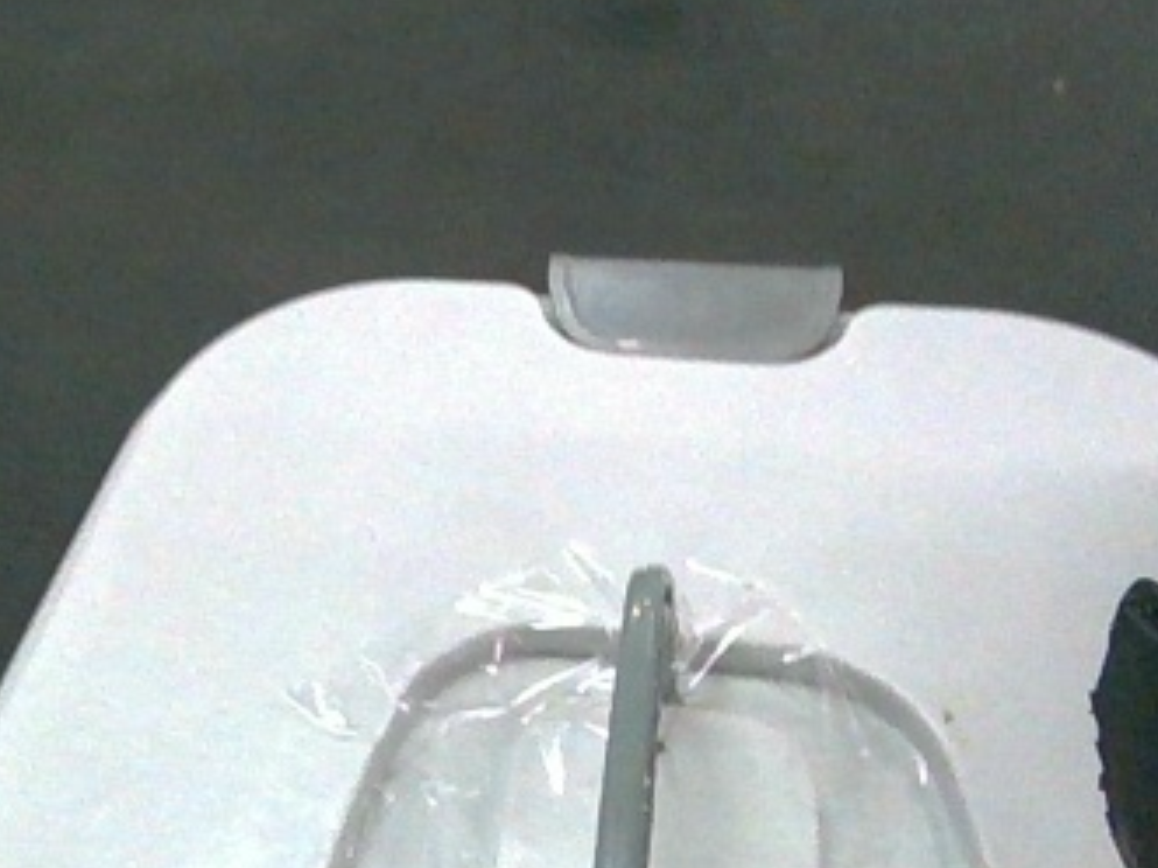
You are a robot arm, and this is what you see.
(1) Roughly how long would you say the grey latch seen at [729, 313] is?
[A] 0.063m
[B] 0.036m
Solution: A
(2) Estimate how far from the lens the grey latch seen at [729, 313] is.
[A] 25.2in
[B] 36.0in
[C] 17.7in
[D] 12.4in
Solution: D
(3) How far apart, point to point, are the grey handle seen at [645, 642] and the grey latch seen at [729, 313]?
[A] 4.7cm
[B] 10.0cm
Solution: B
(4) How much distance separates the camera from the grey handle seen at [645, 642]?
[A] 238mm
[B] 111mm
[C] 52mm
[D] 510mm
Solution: A
